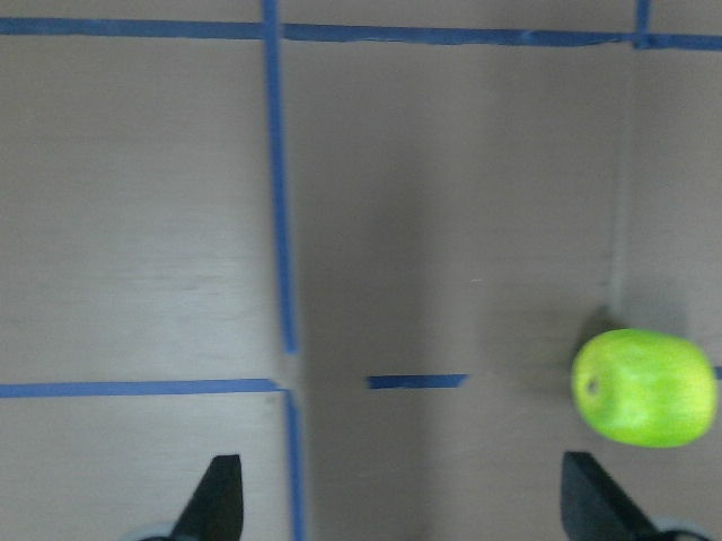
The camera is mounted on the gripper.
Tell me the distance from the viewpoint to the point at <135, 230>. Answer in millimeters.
348
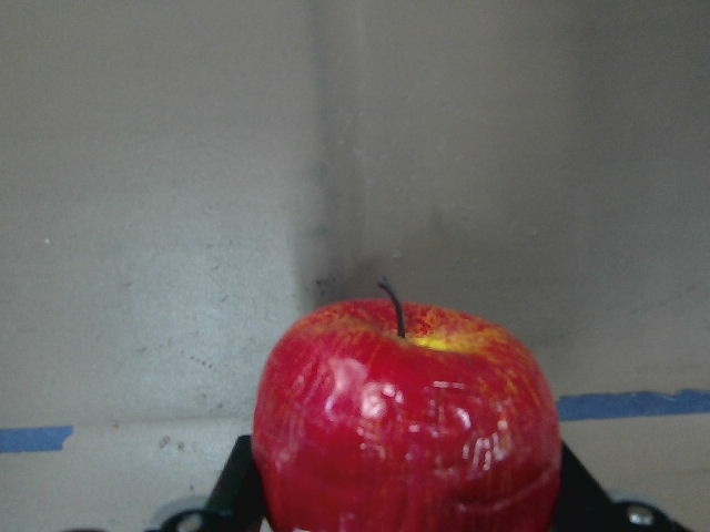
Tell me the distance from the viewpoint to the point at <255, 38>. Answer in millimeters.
163
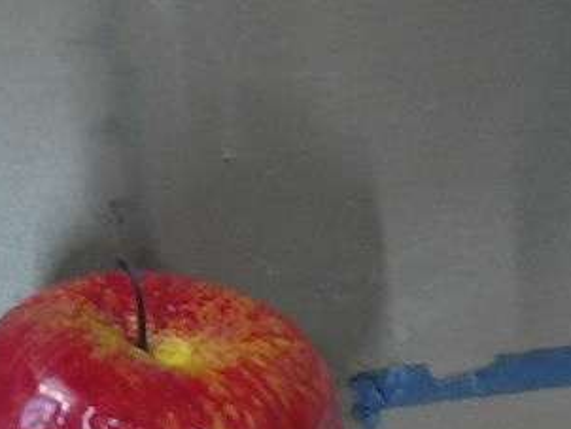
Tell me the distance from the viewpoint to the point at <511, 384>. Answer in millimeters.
217
